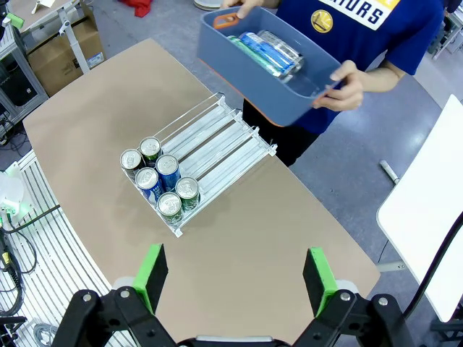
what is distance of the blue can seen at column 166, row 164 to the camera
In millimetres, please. 505 mm.
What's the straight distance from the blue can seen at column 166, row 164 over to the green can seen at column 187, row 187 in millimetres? 79 mm.
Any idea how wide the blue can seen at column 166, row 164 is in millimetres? 42 mm.
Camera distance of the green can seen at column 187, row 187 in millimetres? 560 mm.
